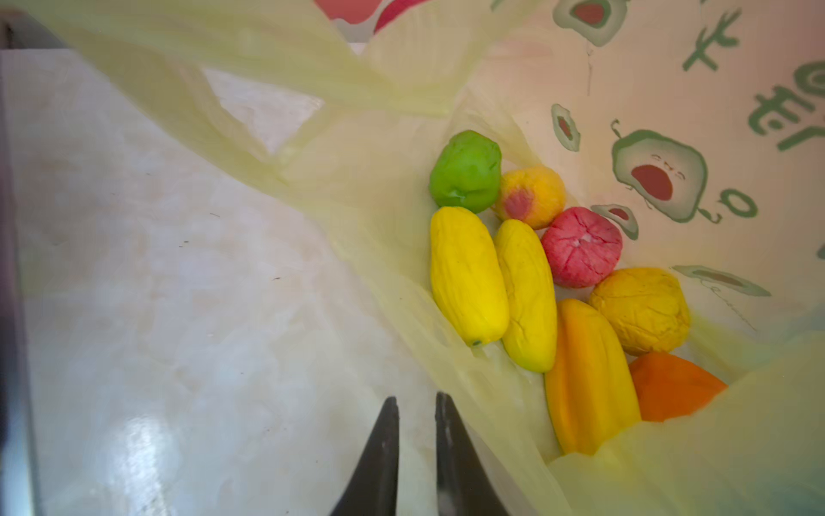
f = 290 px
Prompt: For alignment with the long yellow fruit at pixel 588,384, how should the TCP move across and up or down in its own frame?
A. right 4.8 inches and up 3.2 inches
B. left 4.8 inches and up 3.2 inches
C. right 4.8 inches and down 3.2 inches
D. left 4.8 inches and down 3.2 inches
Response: C. right 4.8 inches and down 3.2 inches

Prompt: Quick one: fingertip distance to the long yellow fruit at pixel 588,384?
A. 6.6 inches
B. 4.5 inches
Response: A. 6.6 inches

